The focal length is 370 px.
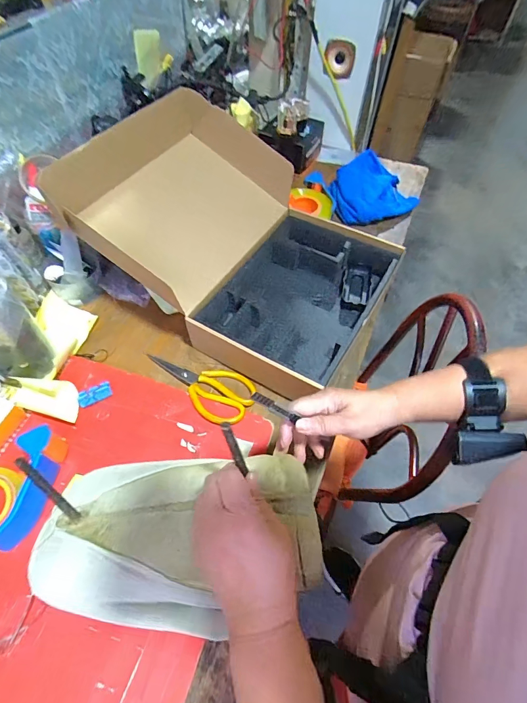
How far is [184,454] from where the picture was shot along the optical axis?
553 millimetres

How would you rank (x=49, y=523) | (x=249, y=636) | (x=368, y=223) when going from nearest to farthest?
(x=249, y=636) → (x=49, y=523) → (x=368, y=223)

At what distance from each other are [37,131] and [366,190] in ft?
2.25

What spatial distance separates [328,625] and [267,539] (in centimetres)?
99.4

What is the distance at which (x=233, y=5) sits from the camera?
5.213ft

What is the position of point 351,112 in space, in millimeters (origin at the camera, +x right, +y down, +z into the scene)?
(250, -678, 1041)

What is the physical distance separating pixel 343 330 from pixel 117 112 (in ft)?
2.29

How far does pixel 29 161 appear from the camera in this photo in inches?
25.41

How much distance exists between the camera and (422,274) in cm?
188.9

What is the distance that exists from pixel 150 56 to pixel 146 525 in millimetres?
1032

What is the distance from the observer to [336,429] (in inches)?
14.47

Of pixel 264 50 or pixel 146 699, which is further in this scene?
pixel 264 50

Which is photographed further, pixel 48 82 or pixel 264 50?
pixel 264 50

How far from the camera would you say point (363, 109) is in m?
1.05

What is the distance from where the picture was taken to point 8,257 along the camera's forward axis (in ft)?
1.89

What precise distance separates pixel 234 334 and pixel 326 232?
0.30 metres

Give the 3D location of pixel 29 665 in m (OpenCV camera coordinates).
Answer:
(-0.261, 0.351, 0.410)

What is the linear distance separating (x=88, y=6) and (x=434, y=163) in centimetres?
209.8

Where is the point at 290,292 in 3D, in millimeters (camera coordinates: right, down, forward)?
(52, -114, 716)

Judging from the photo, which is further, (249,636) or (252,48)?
(252,48)

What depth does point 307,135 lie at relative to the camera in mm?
902

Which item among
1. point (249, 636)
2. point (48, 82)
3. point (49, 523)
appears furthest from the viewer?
point (48, 82)

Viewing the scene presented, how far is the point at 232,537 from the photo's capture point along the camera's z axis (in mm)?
263
